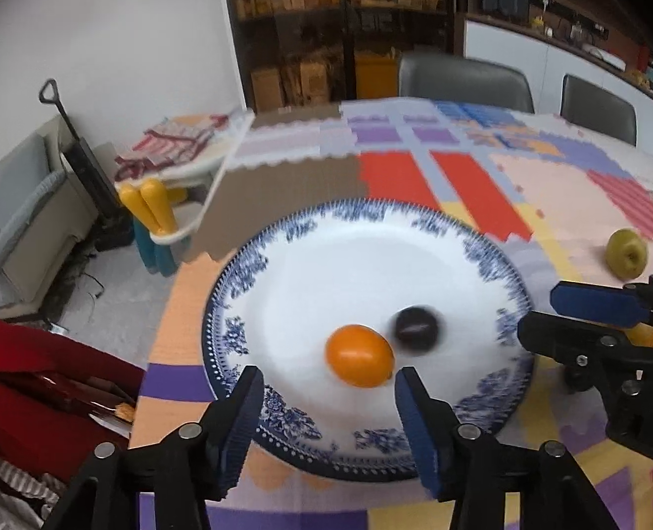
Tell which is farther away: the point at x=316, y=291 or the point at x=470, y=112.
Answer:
The point at x=470, y=112.
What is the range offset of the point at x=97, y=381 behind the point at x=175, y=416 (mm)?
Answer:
About 91 millimeters.
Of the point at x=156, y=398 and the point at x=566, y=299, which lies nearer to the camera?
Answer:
The point at x=566, y=299.
